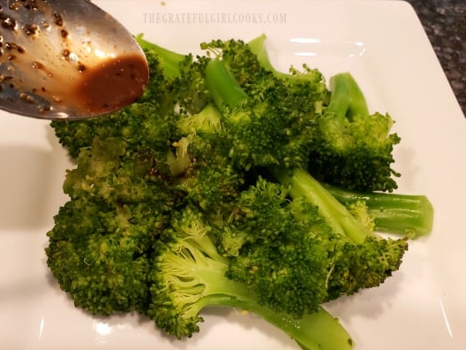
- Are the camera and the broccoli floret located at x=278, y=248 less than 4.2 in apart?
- nope
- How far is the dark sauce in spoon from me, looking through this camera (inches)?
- 11.1 in
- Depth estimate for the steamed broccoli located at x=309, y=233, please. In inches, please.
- 10.6 in
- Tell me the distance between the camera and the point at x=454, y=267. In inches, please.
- 11.4 in
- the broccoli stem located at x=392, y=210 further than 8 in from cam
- yep
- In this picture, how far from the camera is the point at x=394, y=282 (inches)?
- 11.4 in
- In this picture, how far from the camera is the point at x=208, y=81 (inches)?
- 12.3 in
